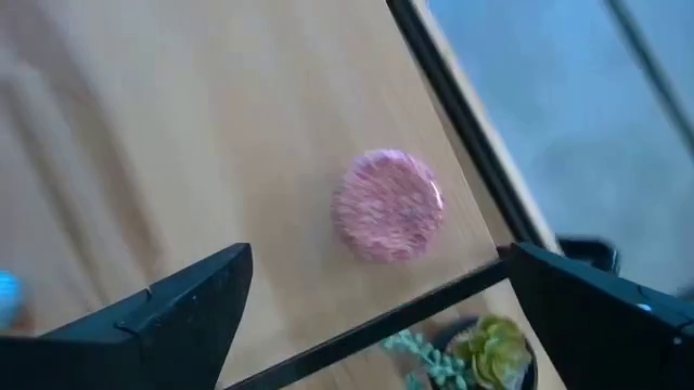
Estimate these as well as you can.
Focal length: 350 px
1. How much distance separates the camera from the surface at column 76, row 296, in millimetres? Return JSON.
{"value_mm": 336}
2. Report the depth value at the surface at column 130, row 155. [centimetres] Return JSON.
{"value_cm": 35.4}
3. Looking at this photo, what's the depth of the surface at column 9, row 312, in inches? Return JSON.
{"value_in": 12.0}
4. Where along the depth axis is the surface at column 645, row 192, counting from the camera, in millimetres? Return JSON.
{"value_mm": 1253}
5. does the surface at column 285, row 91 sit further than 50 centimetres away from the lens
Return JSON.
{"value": false}
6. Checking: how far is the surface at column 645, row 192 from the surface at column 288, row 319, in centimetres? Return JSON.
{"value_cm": 151.2}
